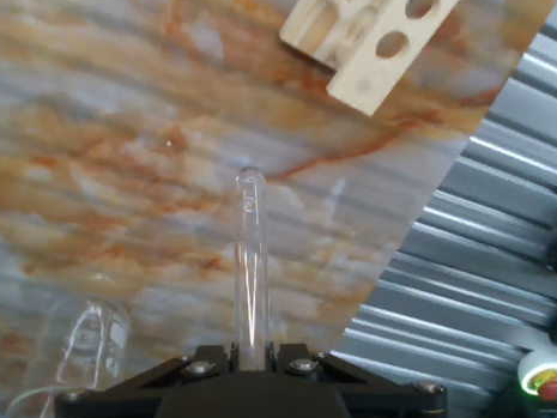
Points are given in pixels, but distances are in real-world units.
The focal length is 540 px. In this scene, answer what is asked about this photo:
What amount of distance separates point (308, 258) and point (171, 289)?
14.4 centimetres

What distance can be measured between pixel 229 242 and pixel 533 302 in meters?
0.352

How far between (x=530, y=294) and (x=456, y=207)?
0.538 ft

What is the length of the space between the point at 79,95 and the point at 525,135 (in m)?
0.383

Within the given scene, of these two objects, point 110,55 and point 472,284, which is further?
point 472,284

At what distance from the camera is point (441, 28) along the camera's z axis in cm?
42.4

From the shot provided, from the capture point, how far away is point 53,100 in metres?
0.425

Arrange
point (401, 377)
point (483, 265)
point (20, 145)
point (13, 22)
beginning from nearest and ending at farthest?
point (13, 22) → point (20, 145) → point (483, 265) → point (401, 377)

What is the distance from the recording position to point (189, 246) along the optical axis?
52.3 cm

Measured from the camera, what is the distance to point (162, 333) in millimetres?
589

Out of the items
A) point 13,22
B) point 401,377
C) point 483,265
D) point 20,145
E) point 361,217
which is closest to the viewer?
point 13,22

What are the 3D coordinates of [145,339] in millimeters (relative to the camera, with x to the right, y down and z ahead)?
(-146, 143, 592)

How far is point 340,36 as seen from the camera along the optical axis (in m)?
0.408

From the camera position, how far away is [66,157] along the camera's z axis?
45.5 cm

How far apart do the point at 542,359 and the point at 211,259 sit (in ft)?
1.340

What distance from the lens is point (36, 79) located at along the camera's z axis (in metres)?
0.415

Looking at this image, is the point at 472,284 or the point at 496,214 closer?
the point at 496,214

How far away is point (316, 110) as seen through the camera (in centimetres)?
45.3

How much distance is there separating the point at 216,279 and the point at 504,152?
0.300 meters

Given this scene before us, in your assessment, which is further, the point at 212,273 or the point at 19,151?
the point at 212,273

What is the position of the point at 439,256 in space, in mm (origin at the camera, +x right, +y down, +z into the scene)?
(165, 49, 563)

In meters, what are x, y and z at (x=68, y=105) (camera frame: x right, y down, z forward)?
(-0.168, -0.082, 0.429)

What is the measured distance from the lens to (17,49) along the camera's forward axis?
15.77 inches
